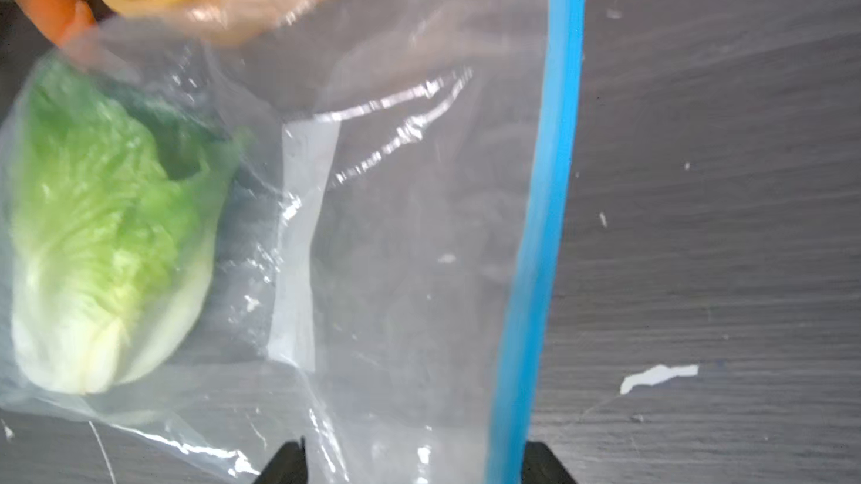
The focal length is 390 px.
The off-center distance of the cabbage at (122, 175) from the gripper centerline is 13.9 cm left.
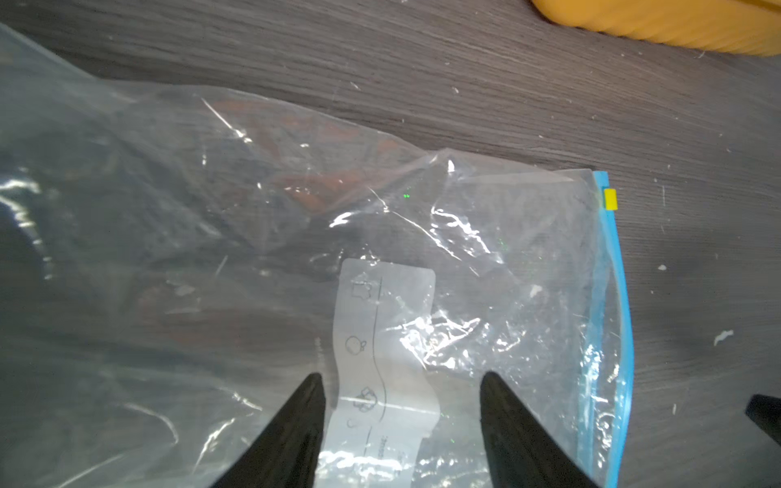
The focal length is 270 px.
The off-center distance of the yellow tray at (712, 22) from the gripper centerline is 21.6 cm right.
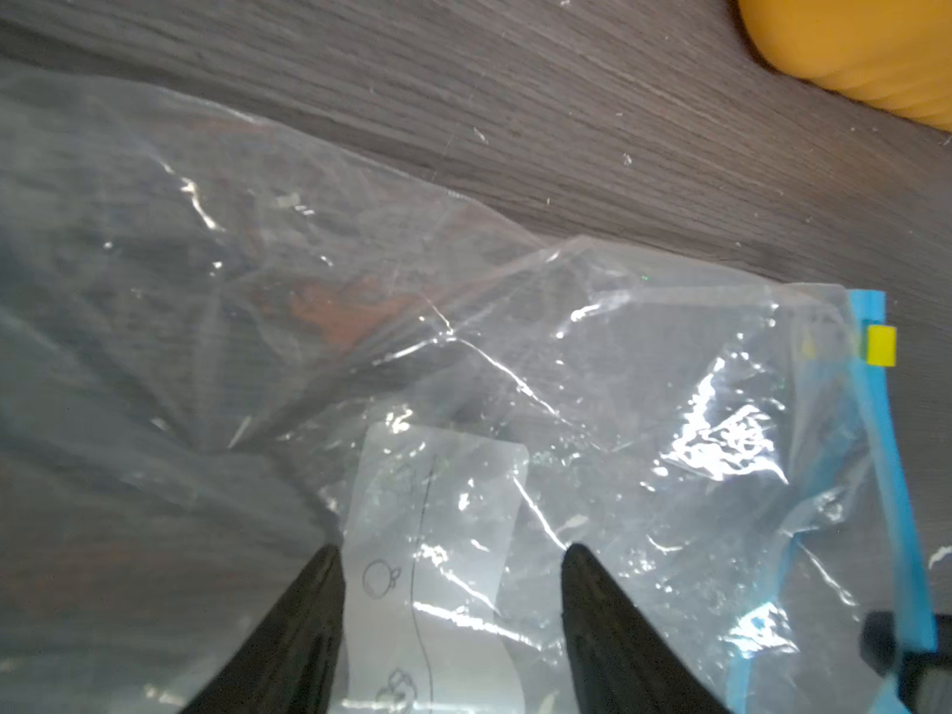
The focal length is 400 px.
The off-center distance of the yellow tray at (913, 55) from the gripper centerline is 17.2 cm right.
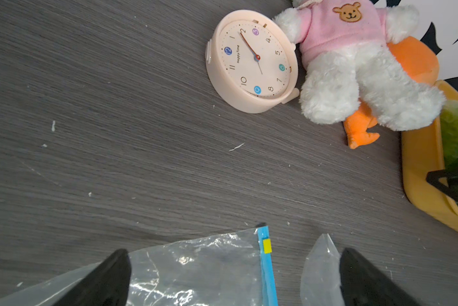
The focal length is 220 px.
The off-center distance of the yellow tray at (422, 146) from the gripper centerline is 32.9 cm right.
